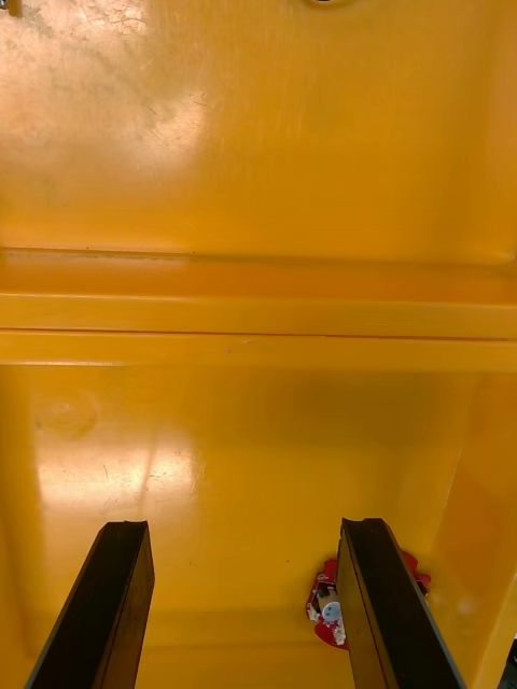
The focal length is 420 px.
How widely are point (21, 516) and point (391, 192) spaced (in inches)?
11.70

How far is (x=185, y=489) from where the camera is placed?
27.3cm

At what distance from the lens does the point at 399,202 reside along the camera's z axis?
0.221 meters

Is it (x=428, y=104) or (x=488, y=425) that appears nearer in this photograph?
(x=428, y=104)

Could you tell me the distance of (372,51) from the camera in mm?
196

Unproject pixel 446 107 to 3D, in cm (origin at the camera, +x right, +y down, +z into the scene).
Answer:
(9.8, -11.2, 20.6)

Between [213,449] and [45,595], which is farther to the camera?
[45,595]

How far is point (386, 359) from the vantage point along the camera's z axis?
7.06 inches

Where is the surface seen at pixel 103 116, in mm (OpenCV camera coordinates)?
(-68, -102, 197)

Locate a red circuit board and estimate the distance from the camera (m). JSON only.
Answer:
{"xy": [326, 608], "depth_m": 0.289}

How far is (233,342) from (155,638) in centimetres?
28.1

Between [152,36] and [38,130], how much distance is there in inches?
2.69

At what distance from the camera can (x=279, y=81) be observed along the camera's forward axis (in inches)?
7.78

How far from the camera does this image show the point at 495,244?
23.2cm

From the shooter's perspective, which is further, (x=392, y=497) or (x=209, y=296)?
(x=392, y=497)

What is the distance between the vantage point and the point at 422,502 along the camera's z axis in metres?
0.291

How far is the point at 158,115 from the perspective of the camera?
0.199 metres

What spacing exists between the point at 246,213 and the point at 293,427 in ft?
0.431
